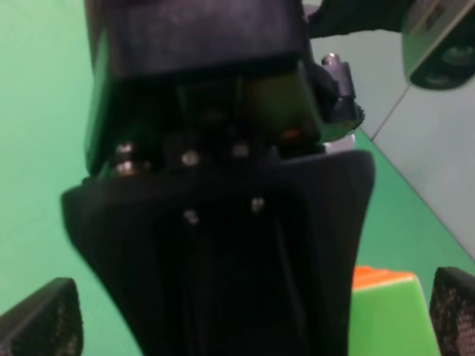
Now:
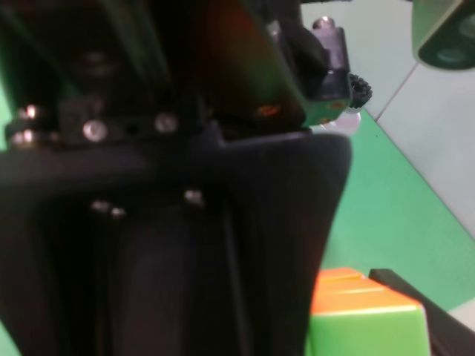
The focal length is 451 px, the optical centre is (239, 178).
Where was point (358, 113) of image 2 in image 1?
[353, 134]
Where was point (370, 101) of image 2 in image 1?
[364, 123]
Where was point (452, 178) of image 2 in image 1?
[445, 194]
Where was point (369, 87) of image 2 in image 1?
[362, 111]
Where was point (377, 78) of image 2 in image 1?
[371, 99]
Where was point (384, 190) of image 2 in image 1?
[380, 206]
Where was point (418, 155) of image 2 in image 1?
[412, 172]
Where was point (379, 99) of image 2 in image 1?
[374, 121]
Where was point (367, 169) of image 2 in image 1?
hidden
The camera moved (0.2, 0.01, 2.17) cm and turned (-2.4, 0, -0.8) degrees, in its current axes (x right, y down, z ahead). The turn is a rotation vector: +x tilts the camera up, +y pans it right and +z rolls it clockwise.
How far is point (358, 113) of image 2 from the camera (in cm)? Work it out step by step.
In image 1: (353, 134)
Lens distortion: small
Without the rotation = (353, 134) rotated by (2.4, 0, 0.8) degrees = (354, 116)
Shift in x = 354 - 358 = -4 px, too small to triangulate
Estimated depth ≈ 36.4 cm
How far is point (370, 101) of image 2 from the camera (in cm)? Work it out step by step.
In image 1: (364, 123)
Lens distortion: small
Without the rotation = (364, 123) rotated by (2.4, 0, 0.8) degrees = (366, 105)
Shift in x = 366 - 370 = -4 px, too small to triangulate
Estimated depth ≈ 57.1 cm
